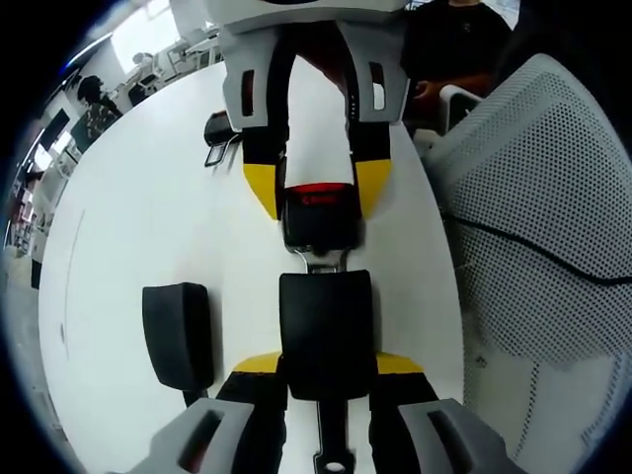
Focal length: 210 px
point column 192, row 176 range from camera ... 17.4 centimeters
point column 373, row 241 range from camera ... 14.6 centimeters
point column 263, row 243 range from camera ... 14.7 centimeters
point column 495, row 202 range from camera ... 12.5 centimeters
point column 410, row 246 range from camera ... 14.4 centimeters
point column 396, row 228 range from camera ... 14.9 centimeters
point column 327, row 110 depth (from camera) ... 19.8 centimeters
true distance point column 495, row 202 to point column 327, row 110 ... 19.6 centimeters
